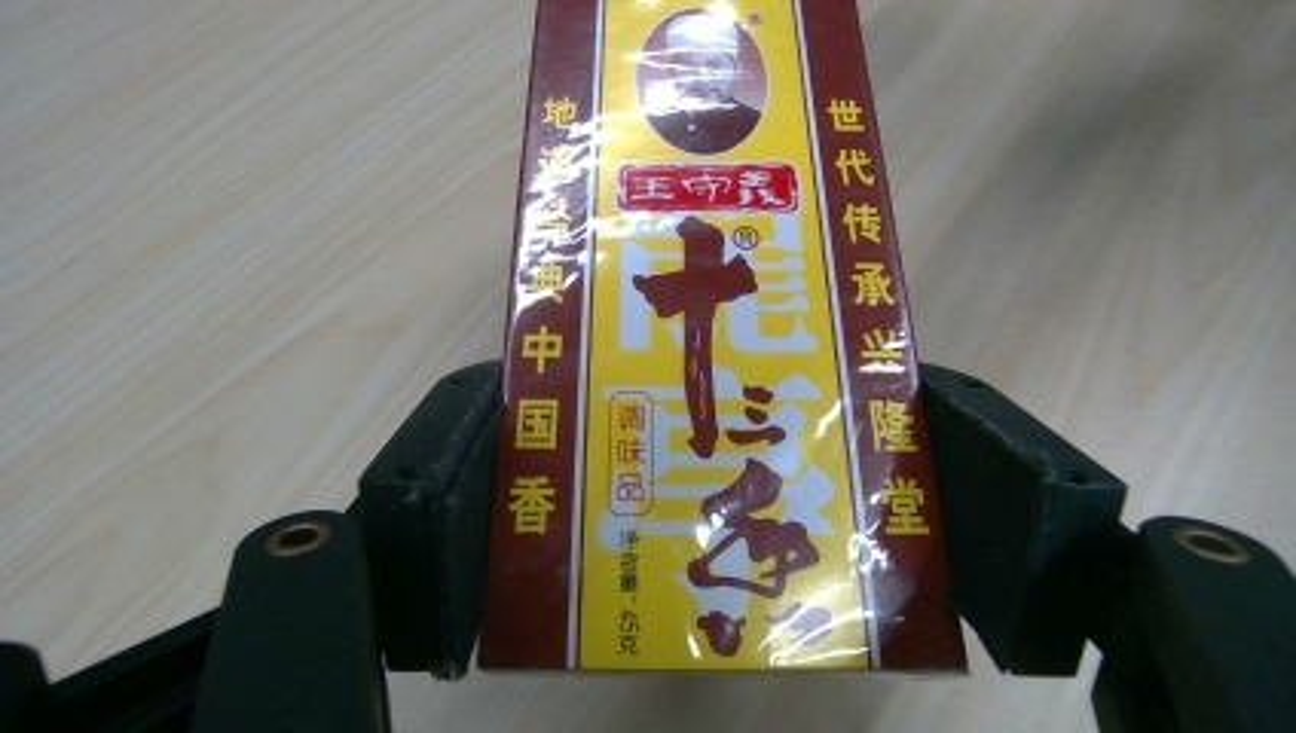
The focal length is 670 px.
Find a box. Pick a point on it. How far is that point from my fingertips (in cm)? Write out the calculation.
Where the fingertips would meet: pixel (704, 410), depth ~ 11.4 cm
Box: pixel (716, 542), depth ~ 7.4 cm
Forward = object depth - fingertip depth = 7.4 - 11.4 = -4.0 cm
Right of the fingertips ~ -0.2 cm
Down from the fingertips ~ 1.2 cm
Distance = sqrt(forward**2 + right**2 + down**2) = sqrt((-4.0)**2 + (-0.2)**2 + 1.2**2) = 4.2 cm
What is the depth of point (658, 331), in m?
0.084
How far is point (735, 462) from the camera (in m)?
0.078
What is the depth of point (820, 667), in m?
0.070
